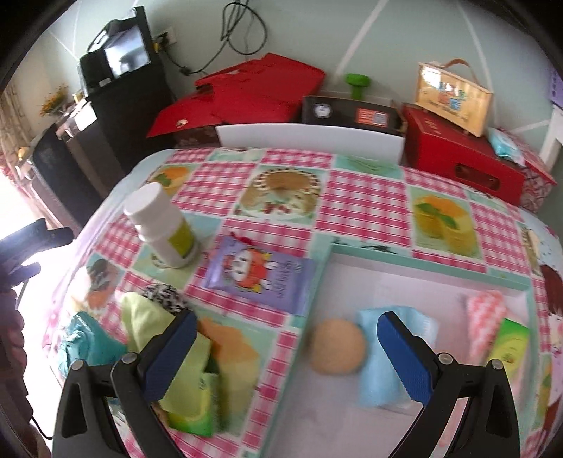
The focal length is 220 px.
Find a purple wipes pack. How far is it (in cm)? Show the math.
Pixel: (274, 279)
Endpoints: (253, 300), (267, 250)
Size in pixels = √((267 - 253)² + (300 - 250)²) = 52 px
Actual size ≈ 5.3 cm
Distance = focal length · actual size / size in pixels = 220 · 5.3 / 52 = 22.4 cm
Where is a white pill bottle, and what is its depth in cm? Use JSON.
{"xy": [161, 224], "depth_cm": 20.1}
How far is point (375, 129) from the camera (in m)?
0.343
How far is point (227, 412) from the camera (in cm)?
15.4
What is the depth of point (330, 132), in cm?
36.8
